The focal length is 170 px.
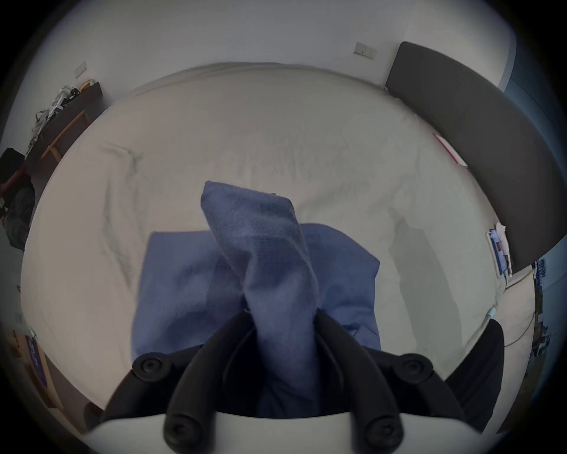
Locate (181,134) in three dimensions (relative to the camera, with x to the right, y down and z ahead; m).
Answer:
(-0.204, -0.186, 0.260)

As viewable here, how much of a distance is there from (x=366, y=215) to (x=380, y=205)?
0.039m

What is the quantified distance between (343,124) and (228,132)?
10.31 inches

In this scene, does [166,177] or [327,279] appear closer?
[327,279]

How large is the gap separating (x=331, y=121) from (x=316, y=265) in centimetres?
34.5

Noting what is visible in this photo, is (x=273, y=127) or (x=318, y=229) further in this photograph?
(x=273, y=127)

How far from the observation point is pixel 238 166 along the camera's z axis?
22.6cm

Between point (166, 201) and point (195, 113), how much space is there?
0.915ft

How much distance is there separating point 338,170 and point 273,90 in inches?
15.58

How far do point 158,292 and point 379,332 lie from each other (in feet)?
0.787

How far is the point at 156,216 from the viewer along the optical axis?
17.4 cm

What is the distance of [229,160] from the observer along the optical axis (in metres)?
0.231

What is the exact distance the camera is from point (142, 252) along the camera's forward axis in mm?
151

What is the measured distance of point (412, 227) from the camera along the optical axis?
0.702 ft

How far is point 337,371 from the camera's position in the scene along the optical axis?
0.045 metres

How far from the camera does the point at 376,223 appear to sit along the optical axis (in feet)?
0.679

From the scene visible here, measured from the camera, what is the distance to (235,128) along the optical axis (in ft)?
0.908

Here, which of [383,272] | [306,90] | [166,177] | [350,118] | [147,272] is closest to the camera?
[147,272]

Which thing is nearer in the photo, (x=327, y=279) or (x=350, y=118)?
(x=327, y=279)

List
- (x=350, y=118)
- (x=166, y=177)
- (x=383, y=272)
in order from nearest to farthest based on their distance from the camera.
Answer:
(x=383, y=272) < (x=166, y=177) < (x=350, y=118)

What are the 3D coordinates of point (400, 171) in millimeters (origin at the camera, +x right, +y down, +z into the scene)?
(240, -117, 279)

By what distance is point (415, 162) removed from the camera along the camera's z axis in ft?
1.030

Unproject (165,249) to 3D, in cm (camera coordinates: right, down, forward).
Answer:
(-13.1, 2.4, 15.5)
